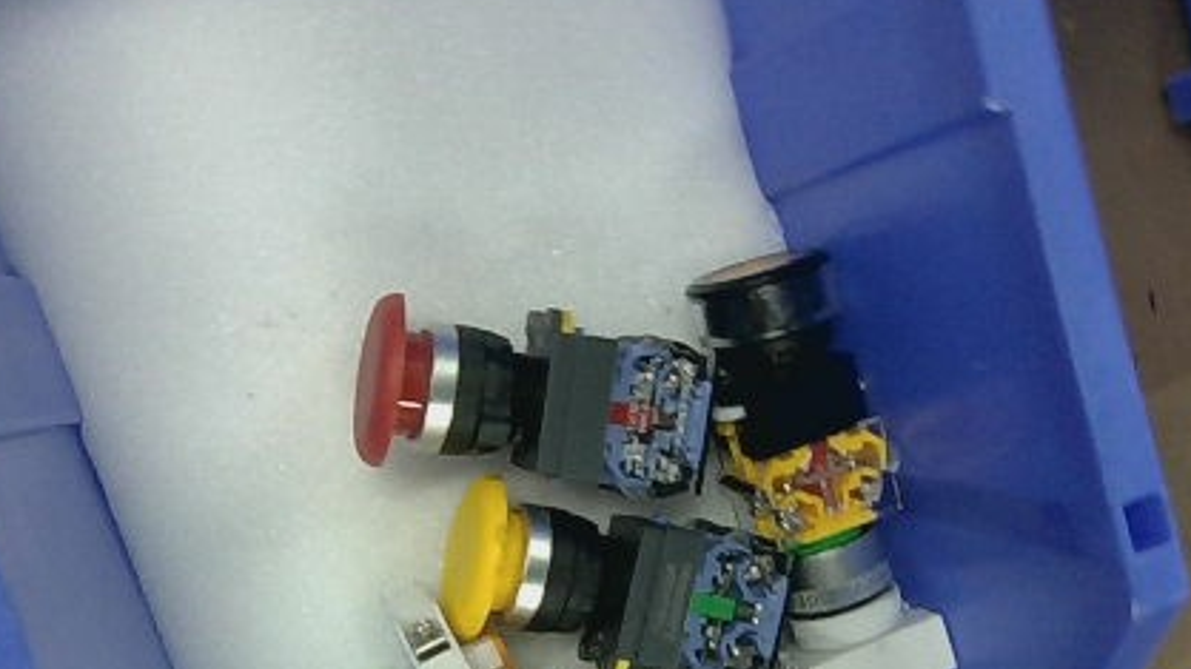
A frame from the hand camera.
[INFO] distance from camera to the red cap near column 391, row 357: 0.281 m.
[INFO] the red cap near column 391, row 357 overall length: 0.035 m.
